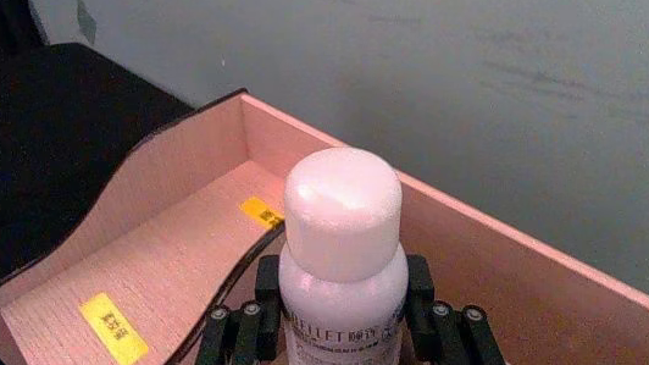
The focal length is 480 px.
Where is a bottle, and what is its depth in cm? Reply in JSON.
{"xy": [343, 261], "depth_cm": 12.9}
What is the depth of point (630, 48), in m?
0.234
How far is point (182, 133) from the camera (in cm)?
29.9
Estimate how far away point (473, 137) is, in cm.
32.4
